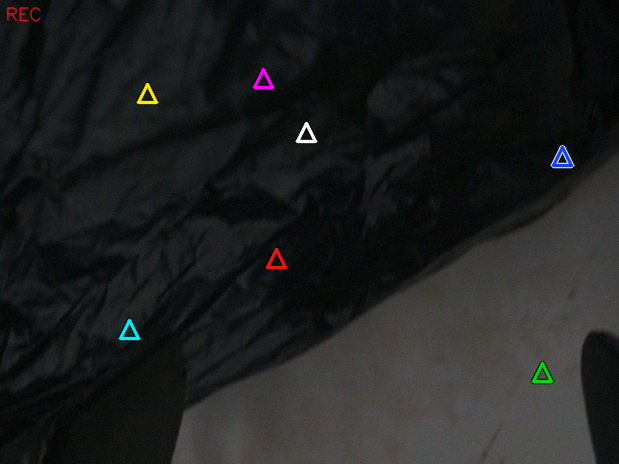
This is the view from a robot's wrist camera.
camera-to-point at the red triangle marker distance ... 202 mm
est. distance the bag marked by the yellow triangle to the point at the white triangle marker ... 43 mm
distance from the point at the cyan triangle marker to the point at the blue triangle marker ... 134 mm
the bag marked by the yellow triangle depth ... 197 mm
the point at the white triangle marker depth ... 192 mm
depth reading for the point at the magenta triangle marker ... 188 mm
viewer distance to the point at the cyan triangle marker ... 215 mm
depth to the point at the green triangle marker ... 258 mm
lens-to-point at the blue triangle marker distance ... 193 mm
